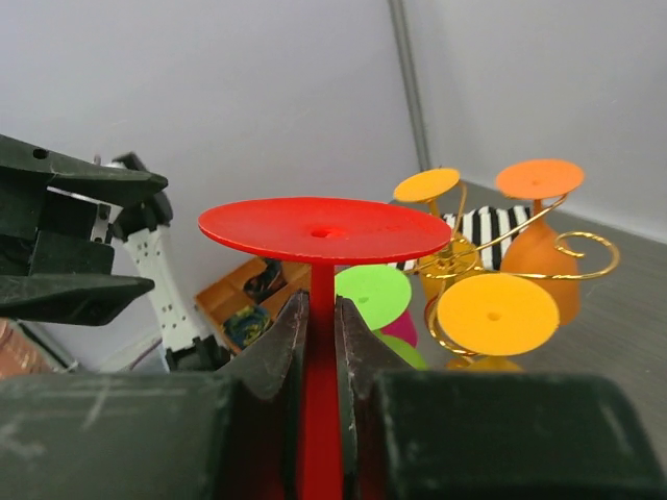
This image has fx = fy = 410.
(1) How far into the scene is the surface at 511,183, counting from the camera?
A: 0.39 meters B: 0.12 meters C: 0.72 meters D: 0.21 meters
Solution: A
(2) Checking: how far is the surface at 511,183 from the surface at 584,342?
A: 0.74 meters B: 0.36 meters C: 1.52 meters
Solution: B
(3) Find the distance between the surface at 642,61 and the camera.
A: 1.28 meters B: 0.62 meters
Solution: B
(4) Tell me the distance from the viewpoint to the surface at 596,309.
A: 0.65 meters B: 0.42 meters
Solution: A
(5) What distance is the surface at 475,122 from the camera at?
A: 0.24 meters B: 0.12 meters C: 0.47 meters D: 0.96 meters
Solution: D
